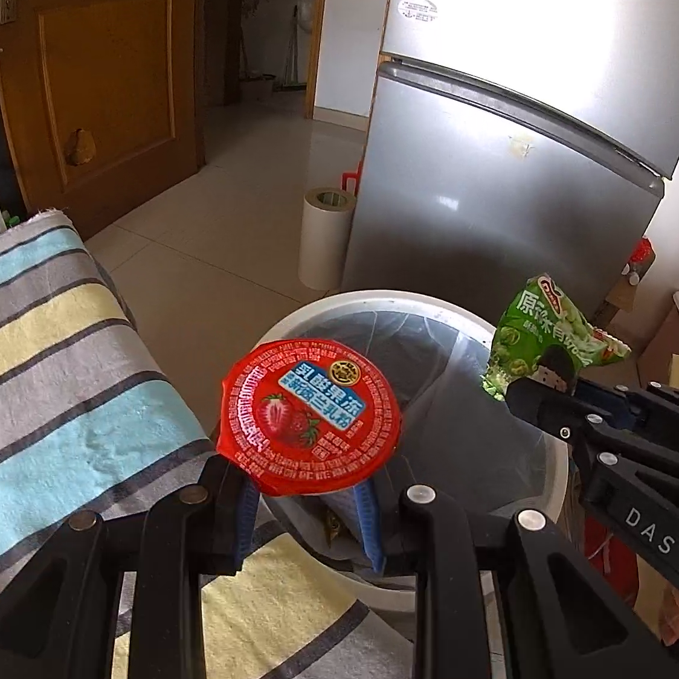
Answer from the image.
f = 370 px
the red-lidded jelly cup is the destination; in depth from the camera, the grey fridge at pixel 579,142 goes closer
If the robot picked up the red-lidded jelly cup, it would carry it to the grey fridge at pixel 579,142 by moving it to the right in the frame.
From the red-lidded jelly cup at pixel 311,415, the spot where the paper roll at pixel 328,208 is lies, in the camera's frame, 44 millimeters to the right, 293 millimeters up and 735 millimeters forward.
